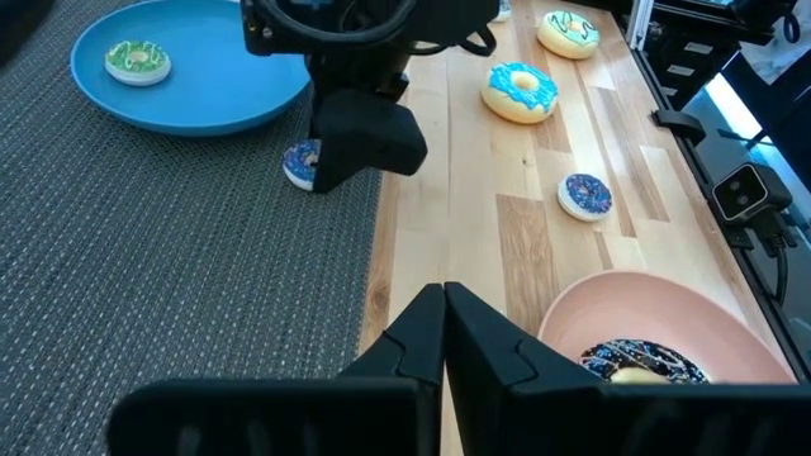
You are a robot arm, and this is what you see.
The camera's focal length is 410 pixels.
Quick check: width of the small blue-iced sprinkled donut at x=520, y=90, in cm? Roughly is fine. Format: JSON
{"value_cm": 8}

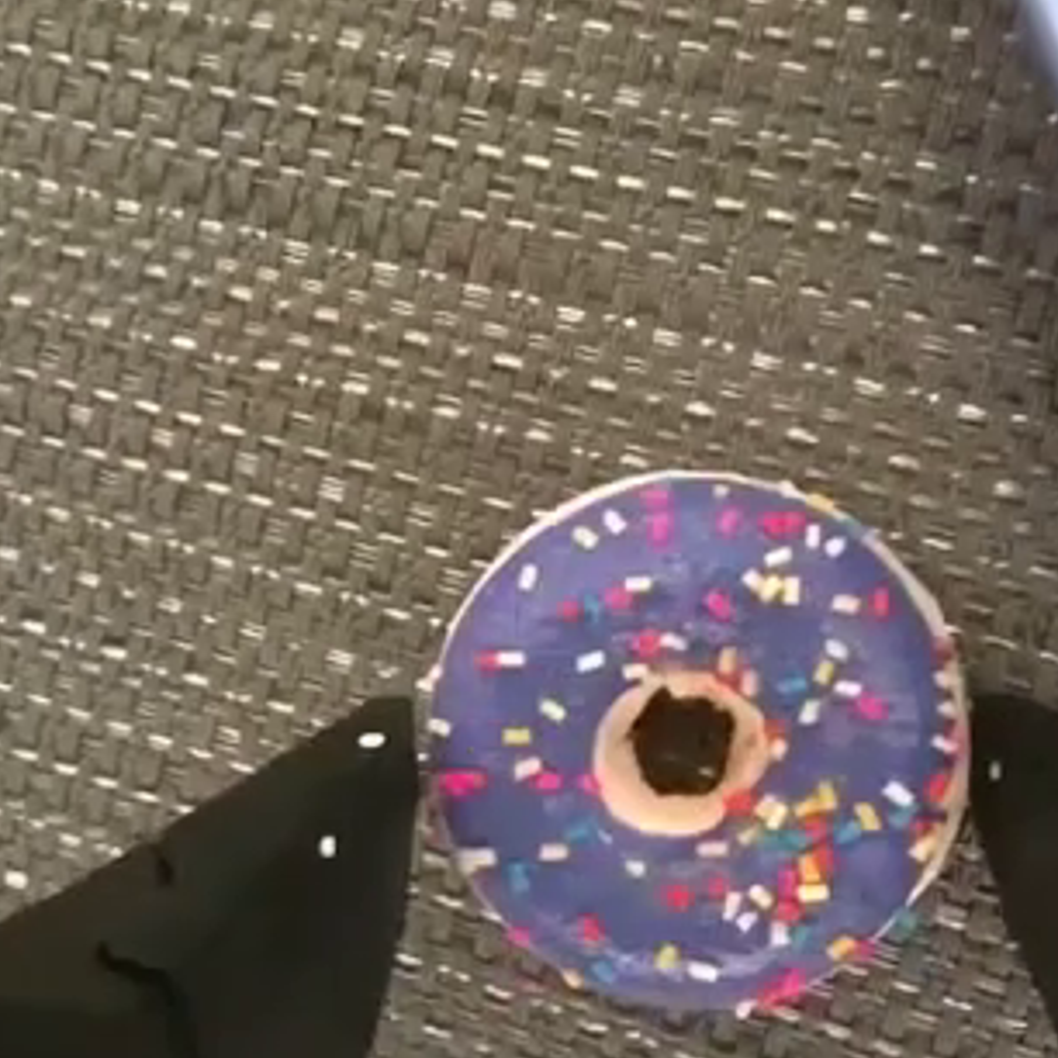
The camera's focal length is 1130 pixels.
Quick check: width of the blue donut at x=696, y=741, in cm? Roughly is fine. Format: JSON
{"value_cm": 5}

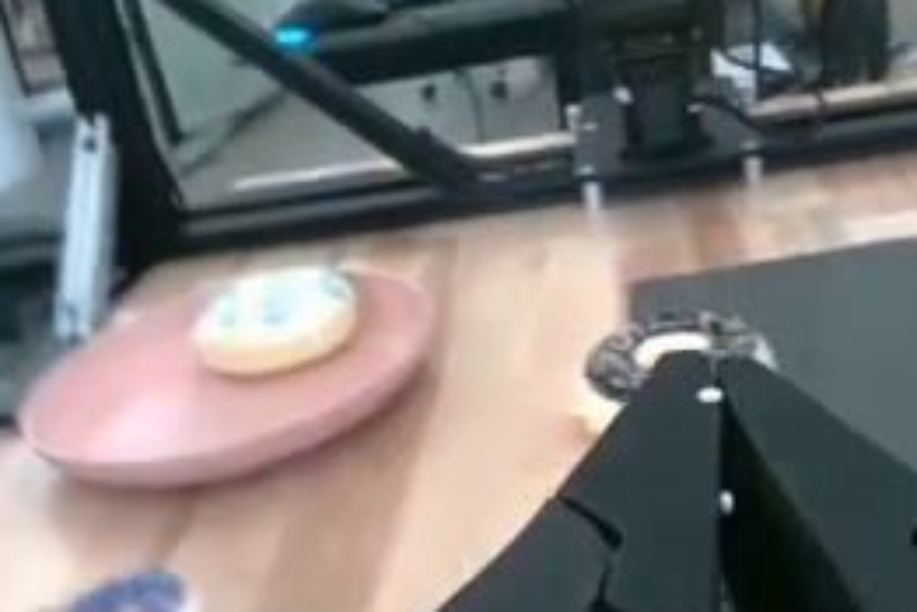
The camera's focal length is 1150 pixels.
Quick check: width of the small cream donut at x=274, y=323, in cm? Roughly is fine. Format: JSON
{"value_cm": 8}

